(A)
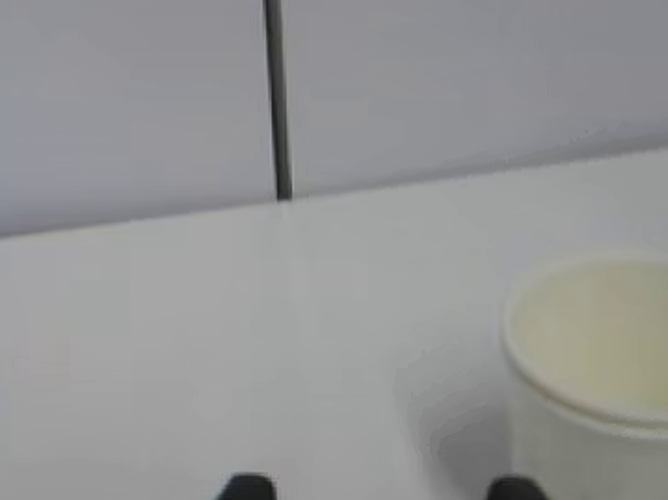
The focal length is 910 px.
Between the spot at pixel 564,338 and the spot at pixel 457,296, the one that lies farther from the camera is the spot at pixel 457,296.
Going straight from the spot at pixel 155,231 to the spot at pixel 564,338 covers 252mm.
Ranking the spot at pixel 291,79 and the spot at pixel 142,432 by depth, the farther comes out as the spot at pixel 291,79.
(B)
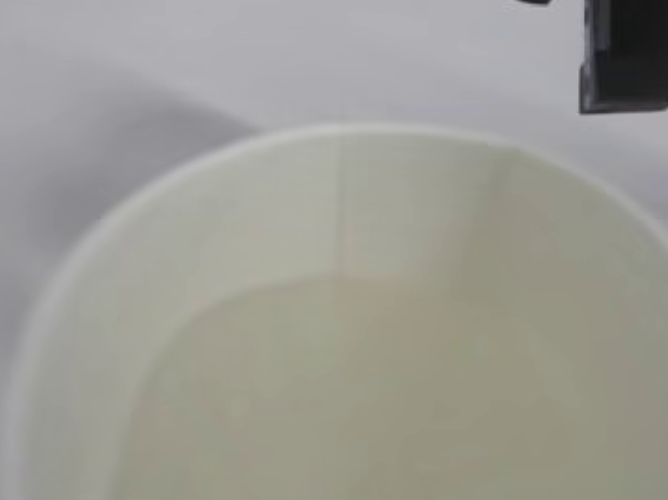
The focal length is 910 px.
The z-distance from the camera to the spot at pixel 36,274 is 261mm.
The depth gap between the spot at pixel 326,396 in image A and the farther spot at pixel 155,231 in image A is 115mm.
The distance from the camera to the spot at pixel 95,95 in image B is 366mm.
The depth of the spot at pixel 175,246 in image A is 447mm.
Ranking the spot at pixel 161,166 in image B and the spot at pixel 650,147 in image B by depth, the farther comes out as the spot at pixel 650,147 in image B.
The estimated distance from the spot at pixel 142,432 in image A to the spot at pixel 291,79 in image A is 200mm.
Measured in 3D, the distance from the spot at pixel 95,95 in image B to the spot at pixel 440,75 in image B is 169mm.
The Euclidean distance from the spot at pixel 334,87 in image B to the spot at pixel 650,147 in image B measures 146mm.
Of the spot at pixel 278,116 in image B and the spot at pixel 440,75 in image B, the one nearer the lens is the spot at pixel 278,116 in image B.
